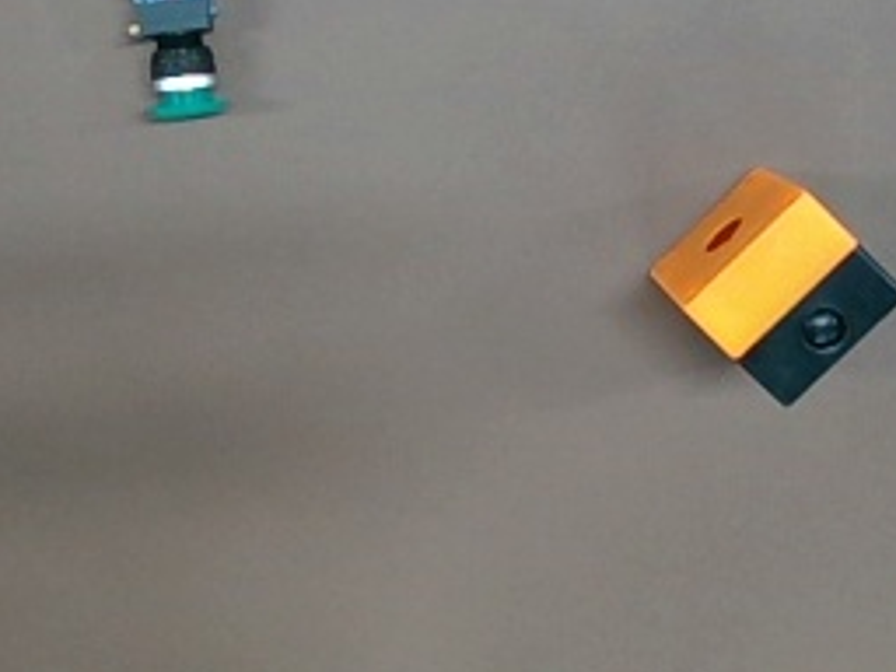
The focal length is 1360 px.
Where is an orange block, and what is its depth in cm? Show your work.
Pixel: (764, 250)
Endpoints: (693, 319), (815, 198)
Span in pixels = √((815 − 693)² + (319 − 198)²) = 172 px
Actual span ≈ 7.1 cm
Depth = focal length × actual span ÷ span in pixels = 1360 × 7.1 ÷ 172 = 56.1 cm
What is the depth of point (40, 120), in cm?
64.1
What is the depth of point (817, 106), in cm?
63.2
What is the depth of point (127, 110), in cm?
64.0
